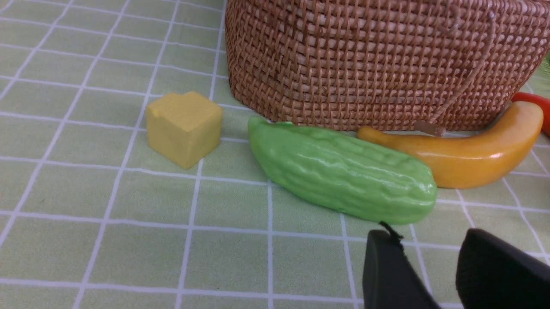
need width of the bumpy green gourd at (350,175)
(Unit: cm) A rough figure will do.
5 cm
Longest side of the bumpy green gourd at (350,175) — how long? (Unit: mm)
123 mm
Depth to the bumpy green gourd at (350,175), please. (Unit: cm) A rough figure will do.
23 cm
